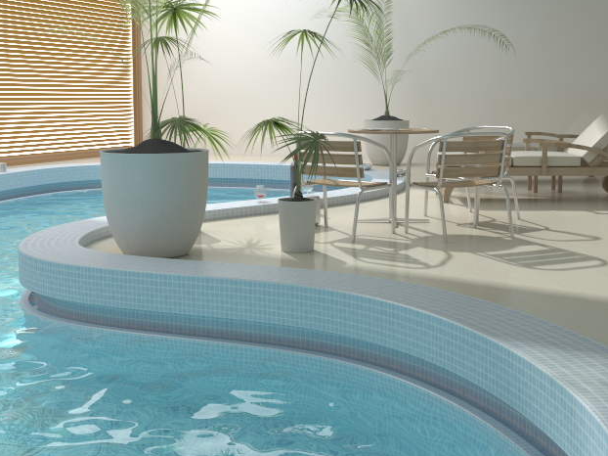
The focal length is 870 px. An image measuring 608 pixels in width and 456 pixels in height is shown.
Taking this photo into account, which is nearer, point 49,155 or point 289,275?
point 289,275

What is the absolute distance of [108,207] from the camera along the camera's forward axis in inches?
206

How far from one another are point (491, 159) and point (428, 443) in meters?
3.21

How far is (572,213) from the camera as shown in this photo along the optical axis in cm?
719

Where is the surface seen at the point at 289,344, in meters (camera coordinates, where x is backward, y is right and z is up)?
(-4.34, -0.07, -0.58)

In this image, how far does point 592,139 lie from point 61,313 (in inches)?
205

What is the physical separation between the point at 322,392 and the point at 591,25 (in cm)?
981

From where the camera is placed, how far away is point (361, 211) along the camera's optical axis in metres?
7.38

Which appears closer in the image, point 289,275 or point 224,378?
point 224,378

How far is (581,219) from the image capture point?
6846mm

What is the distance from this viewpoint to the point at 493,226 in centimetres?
651

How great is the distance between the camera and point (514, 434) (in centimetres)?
318

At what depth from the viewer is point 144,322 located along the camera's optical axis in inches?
184

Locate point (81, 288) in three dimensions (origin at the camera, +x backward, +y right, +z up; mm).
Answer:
(-4694, -1188, -319)

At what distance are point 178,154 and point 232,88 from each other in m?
9.53

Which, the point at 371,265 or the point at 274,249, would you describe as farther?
the point at 274,249

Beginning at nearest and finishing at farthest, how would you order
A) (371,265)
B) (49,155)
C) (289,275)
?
1. (289,275)
2. (371,265)
3. (49,155)

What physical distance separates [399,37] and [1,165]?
6.12m

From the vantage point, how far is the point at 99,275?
15.2 ft

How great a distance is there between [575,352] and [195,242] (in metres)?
2.91

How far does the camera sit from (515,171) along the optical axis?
7896 millimetres

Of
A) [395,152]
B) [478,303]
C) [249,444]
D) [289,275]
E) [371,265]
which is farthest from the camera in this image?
[395,152]

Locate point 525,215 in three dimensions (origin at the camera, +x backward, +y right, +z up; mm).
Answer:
(-7086, 1817, 101)
